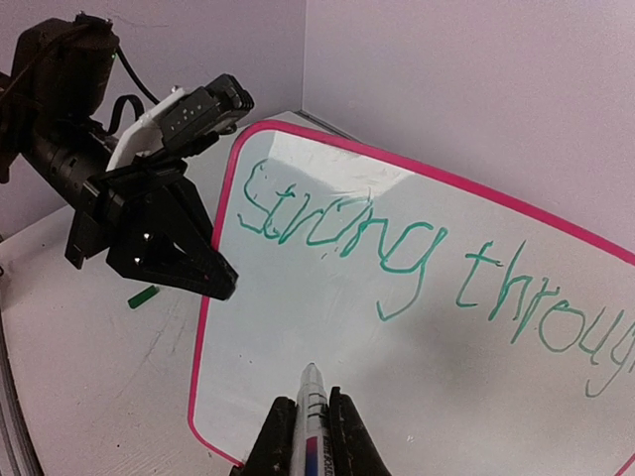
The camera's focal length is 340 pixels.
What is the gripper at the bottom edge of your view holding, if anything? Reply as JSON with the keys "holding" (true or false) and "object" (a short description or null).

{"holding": true, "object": "slim pen-like object with a white tapered end"}

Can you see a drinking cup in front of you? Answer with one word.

No

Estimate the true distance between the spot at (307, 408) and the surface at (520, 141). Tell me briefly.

Close to 53.9 centimetres.

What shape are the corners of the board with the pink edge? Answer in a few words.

Rounded

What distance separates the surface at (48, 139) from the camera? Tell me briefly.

Approximately 18.9 centimetres.

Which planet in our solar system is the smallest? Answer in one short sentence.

Mercury is the smallest planet in our solar system.

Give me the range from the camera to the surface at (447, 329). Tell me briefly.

It's 17.4 centimetres away.

